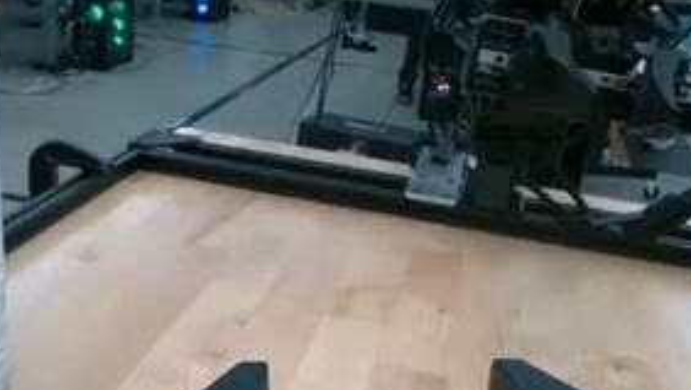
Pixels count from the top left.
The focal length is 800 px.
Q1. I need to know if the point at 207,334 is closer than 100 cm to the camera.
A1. yep

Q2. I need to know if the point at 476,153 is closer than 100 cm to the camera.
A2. yep

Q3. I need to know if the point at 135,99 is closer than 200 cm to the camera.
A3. nope

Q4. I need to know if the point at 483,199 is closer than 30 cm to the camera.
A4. nope

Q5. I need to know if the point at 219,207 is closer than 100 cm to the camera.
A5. yep

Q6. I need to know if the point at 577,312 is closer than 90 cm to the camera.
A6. yep

